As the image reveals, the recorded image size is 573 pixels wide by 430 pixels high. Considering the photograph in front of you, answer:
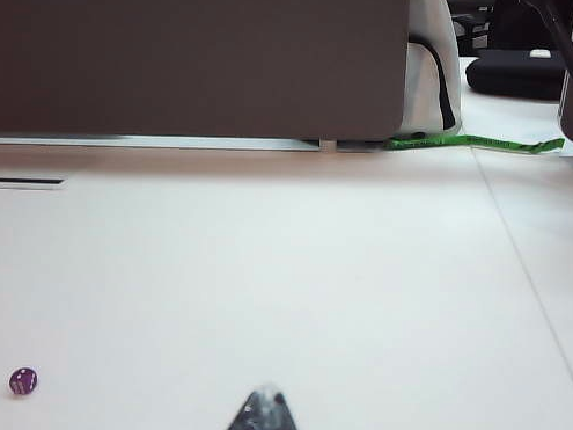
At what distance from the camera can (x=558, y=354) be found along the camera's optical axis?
0.360 m

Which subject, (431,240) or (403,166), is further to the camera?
(403,166)

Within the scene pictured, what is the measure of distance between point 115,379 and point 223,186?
1.029 feet

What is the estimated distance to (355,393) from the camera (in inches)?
13.36

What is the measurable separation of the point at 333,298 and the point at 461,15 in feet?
10.703

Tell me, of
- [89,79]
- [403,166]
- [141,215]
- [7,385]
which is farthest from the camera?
[89,79]

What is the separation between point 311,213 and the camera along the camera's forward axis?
1.858 feet

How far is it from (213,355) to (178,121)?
43.4cm

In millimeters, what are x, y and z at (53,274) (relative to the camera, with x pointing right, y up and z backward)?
(-205, -52, -484)

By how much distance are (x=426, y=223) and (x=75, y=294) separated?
334 millimetres

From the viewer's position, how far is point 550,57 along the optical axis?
3.459 feet

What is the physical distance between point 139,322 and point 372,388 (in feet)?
0.607

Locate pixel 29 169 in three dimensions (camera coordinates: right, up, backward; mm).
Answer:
(-336, 60, -712)

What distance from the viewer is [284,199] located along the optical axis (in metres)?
0.599

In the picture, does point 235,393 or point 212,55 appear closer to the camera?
point 235,393

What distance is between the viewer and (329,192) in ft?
2.002

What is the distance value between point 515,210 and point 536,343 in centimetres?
21.5

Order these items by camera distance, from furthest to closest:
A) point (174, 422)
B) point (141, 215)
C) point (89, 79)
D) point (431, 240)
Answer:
point (89, 79) > point (141, 215) > point (431, 240) > point (174, 422)

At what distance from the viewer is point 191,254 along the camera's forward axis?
501mm

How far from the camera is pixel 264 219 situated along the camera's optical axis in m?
0.557

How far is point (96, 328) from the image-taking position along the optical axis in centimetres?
41.3

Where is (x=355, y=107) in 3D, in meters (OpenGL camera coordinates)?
(0.092, 0.142, -0.685)

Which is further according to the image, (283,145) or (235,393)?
(283,145)
